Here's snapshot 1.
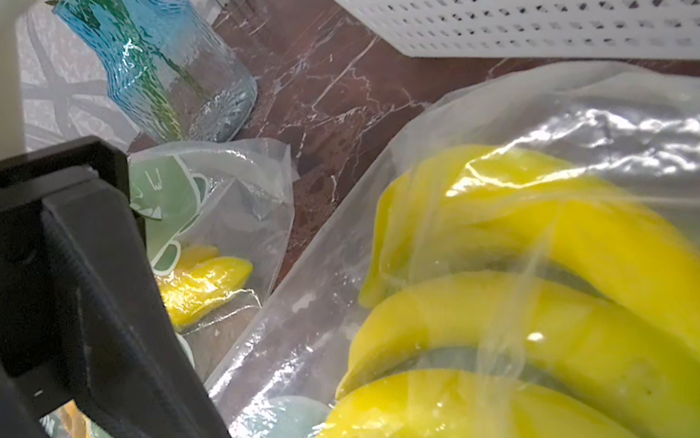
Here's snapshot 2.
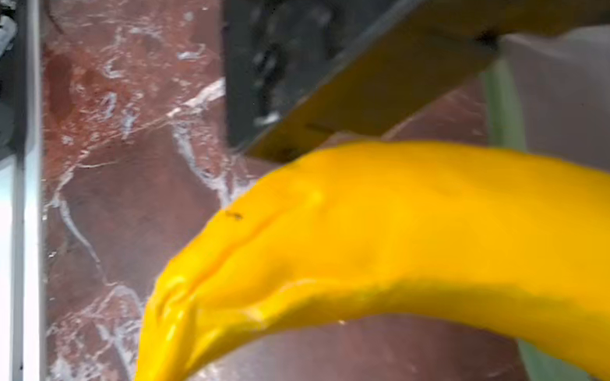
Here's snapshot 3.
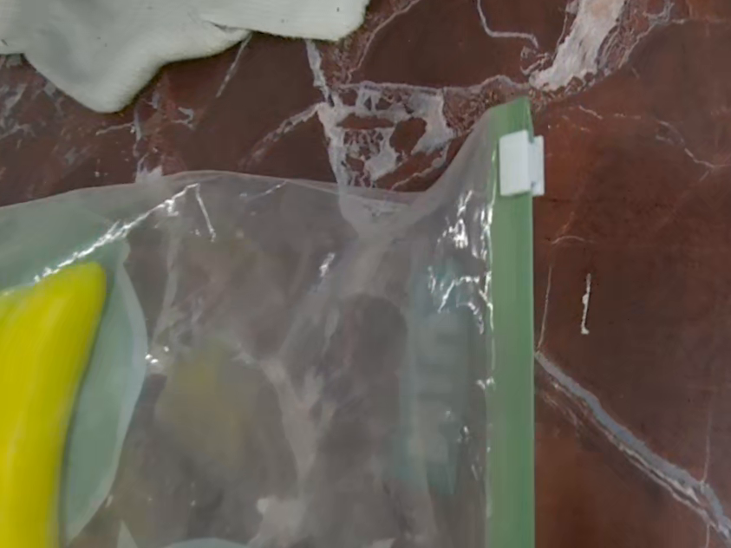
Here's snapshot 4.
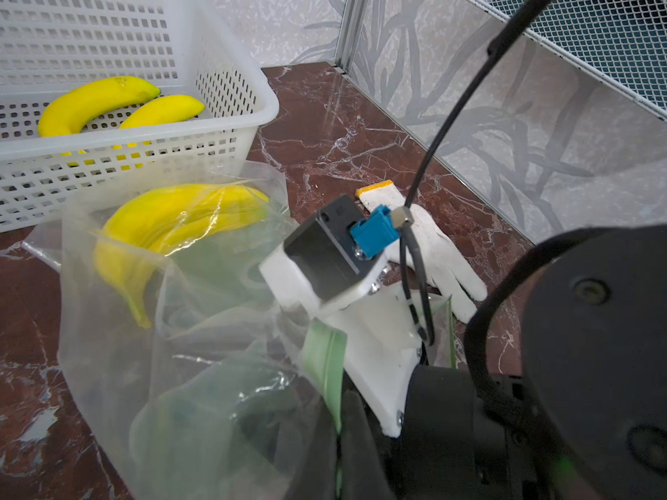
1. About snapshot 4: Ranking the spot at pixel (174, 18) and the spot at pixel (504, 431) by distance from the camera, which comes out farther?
The spot at pixel (174, 18) is farther.
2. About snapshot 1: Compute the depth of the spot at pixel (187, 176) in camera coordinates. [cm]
Depth: 40.3 cm.
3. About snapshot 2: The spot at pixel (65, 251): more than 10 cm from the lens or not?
yes
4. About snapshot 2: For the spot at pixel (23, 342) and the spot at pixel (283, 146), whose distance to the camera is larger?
I'd go with the spot at pixel (23, 342).
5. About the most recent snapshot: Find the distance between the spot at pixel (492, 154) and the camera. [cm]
Around 51.8 cm.
